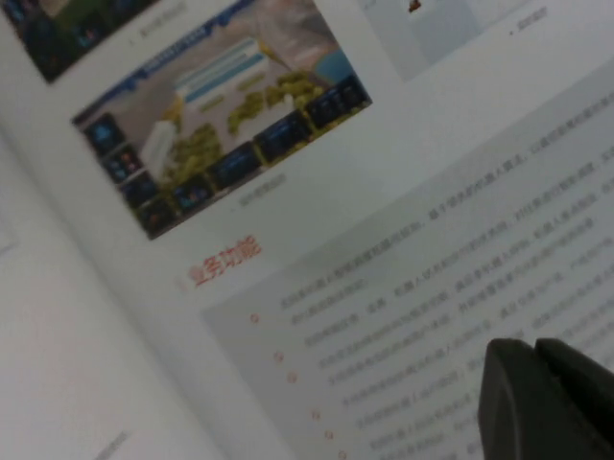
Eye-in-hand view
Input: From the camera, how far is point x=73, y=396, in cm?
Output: The camera is 18cm from point x=73, y=396.
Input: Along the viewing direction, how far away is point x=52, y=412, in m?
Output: It's 0.17m away.
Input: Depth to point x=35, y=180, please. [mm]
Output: Close to 197mm.
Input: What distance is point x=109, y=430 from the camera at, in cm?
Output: About 18cm.
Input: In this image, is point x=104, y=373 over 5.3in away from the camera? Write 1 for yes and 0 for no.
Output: 1
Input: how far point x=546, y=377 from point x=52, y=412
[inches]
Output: I'd say 6in.
